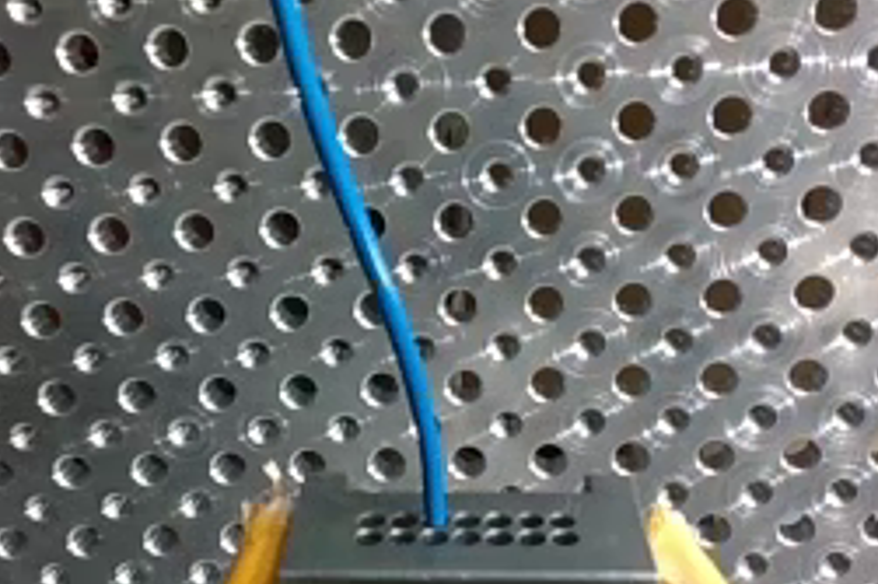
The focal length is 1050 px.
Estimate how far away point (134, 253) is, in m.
0.246
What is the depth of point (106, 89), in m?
0.233
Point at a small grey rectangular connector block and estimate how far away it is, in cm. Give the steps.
Position in the image: (526, 582)
Opposite edges: (285, 564), (656, 568)
Size in the image = √((656 − 285)² + (568 − 564)²) = 371 px
Actual size ≈ 4.1 cm
Depth = focal length × actual size ÷ size in the image = 1050 × 4.1 ÷ 371 = 11.6 cm
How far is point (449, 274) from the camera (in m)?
0.243
